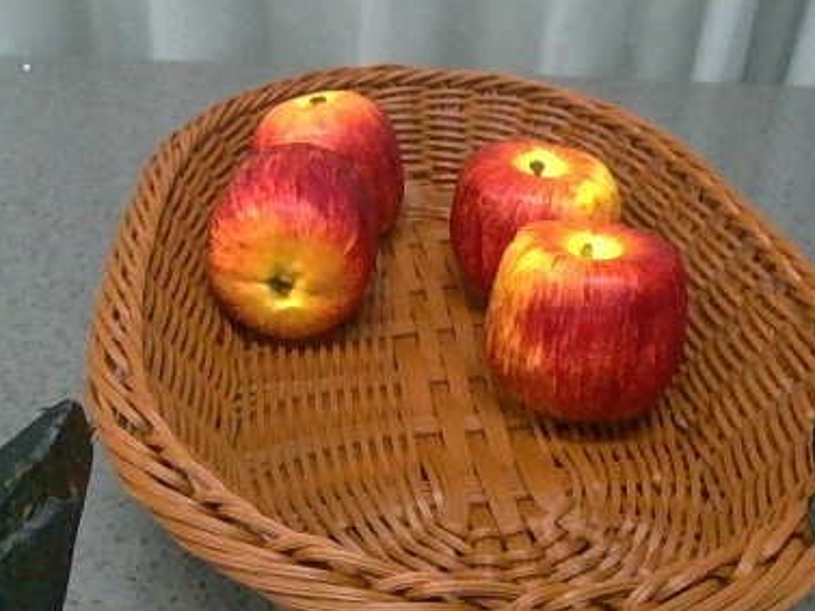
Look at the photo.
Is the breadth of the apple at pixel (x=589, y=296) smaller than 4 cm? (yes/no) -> No
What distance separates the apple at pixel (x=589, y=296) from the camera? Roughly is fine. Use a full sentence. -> The apple at pixel (x=589, y=296) is at a depth of 0.27 m.
